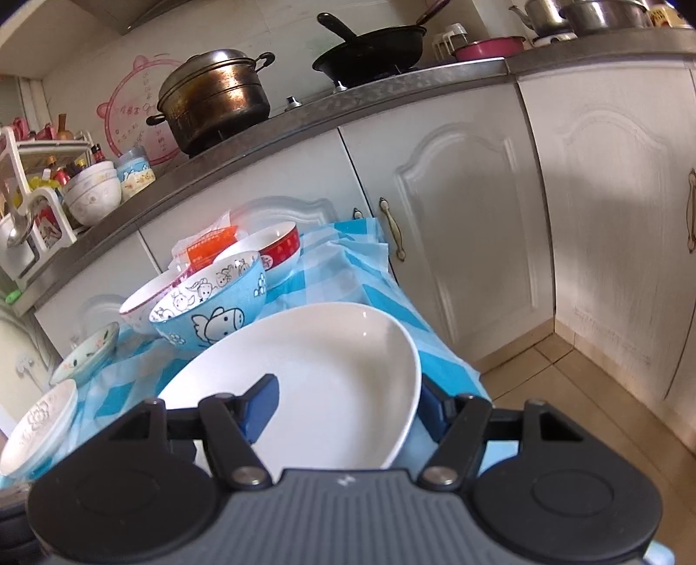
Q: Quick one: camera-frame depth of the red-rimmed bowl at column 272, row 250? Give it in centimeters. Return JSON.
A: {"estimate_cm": 33.6}
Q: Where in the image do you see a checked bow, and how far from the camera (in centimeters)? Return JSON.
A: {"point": null, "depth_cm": null}
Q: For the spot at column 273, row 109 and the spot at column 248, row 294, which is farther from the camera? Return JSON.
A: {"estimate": "spot at column 273, row 109"}
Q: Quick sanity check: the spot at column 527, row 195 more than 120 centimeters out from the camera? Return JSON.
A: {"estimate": false}
